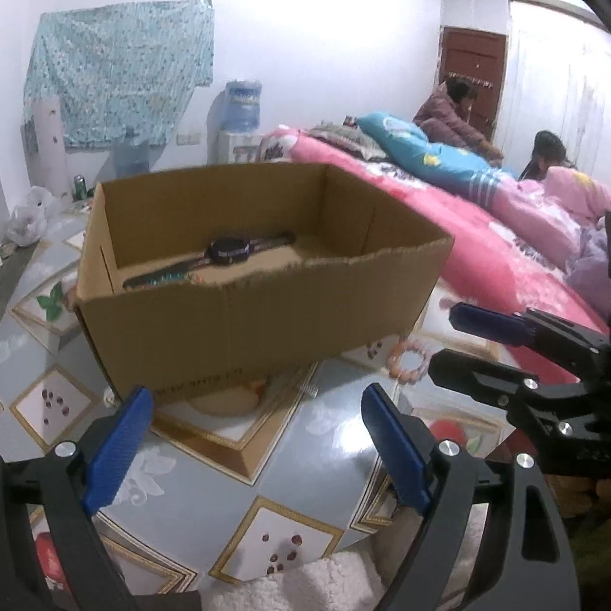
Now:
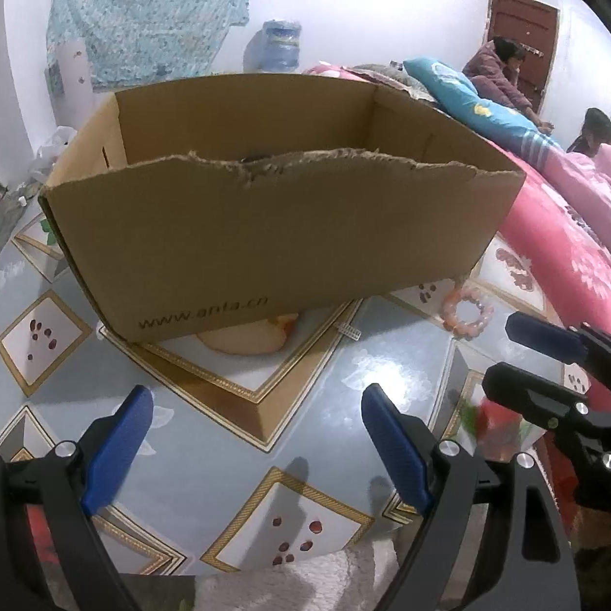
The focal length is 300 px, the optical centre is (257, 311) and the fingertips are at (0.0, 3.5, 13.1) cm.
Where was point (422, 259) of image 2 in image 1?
[367, 324]
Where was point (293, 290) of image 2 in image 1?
[261, 362]
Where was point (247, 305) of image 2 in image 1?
[226, 376]
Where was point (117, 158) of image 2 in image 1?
[109, 255]
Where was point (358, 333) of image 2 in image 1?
[316, 390]
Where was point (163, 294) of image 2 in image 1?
[163, 372]
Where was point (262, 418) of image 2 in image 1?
[245, 461]
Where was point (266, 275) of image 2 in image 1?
[240, 353]
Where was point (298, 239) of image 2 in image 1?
[262, 326]
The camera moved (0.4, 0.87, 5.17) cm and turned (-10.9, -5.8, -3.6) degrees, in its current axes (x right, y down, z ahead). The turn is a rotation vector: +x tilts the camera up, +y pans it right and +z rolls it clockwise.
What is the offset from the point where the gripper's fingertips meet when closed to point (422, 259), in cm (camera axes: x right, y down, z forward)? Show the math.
Match in image 1: (367, 324)
Lens distortion: too large to triangulate
Depth ≈ 18.5 cm
Right of the camera ≈ 11.5 cm
Down from the camera ≈ -3.7 cm
Offset = (right, down, depth) − fingertips = (11.5, -3.7, 18.5) − (0.0, 3.5, 13.1) = (11.5, -7.2, 5.4) cm
Would the fingertips close on that exact spot? no
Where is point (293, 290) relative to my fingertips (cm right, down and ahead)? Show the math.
Match in image 1: (261, 362)
Lens distortion: small
Corrected for the turn = (261, 362) rotated by (10.9, 5.8, 3.6) degrees = (290, 306)
Shift in y = 306 − 290 = 16 px
Pixels from centre = 306 − 311 = -5 px
Depth = (focal length × move down − pixels from centre × move ahead) ÷ shift = (300 × 0.87 − (-5) × 5.17) ÷ 16 = (261 − (-25.85)) ÷ 16 = 286.85 ÷ 16 = 17.9 cm
Right of the camera = (x − centre x) × depth ÷ focal length = (293 − 257) × 17.9 ÷ 300 = 2.1 cm
Down from the camera = (y − centre y) × depth ÷ focal length = (290 − 311) × 17.9 ÷ 300 = -1.3 cm
Offset = (right, down, depth) − fingertips = (2.1, -1.3, 17.9) − (0.0, 3.5, 13.1) = (2.1, -4.8, 4.8) cm
Would the fingertips close on that exact spot? no
